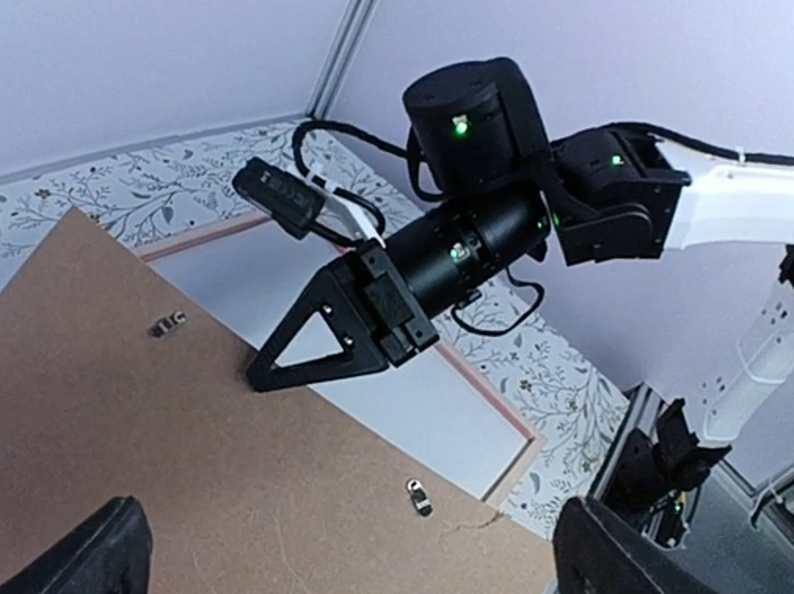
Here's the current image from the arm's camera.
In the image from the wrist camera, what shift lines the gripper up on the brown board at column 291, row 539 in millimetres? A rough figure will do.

35 to the left, then 174 down

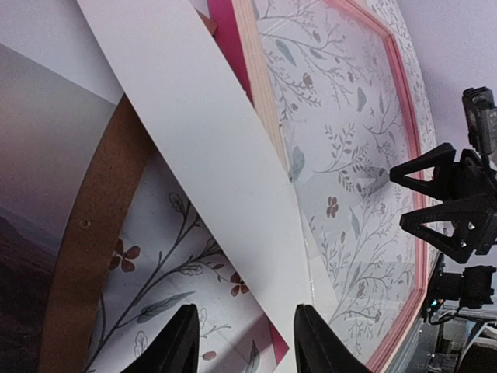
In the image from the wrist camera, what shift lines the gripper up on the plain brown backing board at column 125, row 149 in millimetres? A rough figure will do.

46 to the left, then 59 up

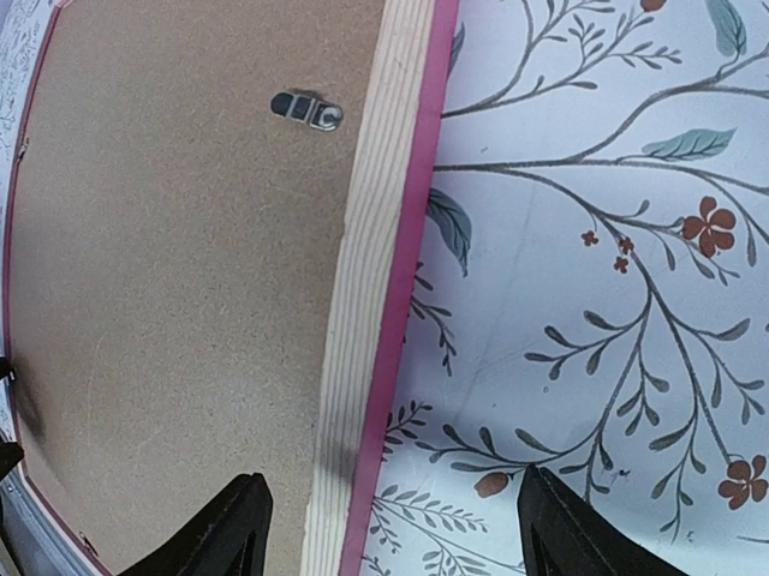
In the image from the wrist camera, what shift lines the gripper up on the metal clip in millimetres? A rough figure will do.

26 to the left, then 87 up

